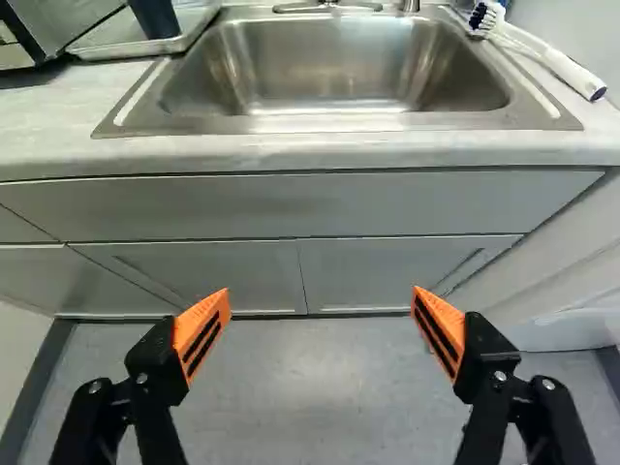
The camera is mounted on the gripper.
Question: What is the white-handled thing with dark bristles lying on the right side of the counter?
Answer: A scrub brush

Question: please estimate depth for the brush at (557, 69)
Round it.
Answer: 36cm

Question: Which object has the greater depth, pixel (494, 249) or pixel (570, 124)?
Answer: pixel (494, 249)

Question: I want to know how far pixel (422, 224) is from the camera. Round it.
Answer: 43cm

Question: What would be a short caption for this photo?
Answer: Robot gripper facing a kitchen sink

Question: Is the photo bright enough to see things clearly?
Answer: Yes, the scene is evenly lit and easy to see, though the fine detail is a bit soft.

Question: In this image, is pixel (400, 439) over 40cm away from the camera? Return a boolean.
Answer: true

